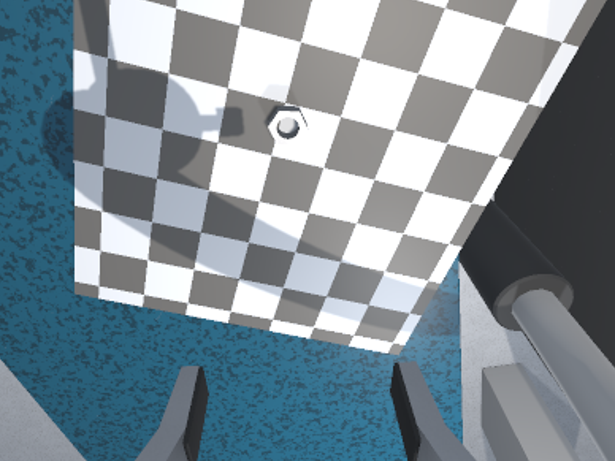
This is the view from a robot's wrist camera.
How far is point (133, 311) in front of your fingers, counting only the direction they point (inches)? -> 11.4 inches.
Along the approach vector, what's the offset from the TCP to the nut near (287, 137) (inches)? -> 10.9 inches.
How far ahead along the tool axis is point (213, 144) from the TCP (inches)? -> 11.3 inches.
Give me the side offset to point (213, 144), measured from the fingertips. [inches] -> 2.9 inches left.
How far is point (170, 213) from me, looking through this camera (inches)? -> 17.3 inches.
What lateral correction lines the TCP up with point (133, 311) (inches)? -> 7.6 inches left.
